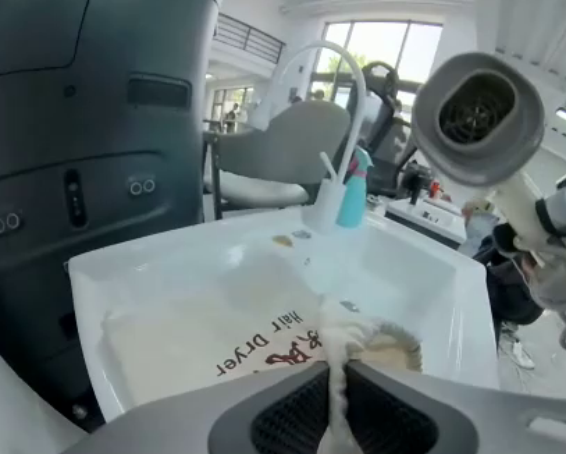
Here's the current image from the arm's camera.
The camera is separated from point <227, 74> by 528.2 cm.
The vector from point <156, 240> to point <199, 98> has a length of 29.7 cm.
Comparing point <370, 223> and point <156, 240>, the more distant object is point <370, 223>.
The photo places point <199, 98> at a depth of 40.7 cm.
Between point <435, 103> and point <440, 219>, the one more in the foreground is point <435, 103>.
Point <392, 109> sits 110.5 cm from the camera.
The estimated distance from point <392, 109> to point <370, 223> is 97.6 cm.
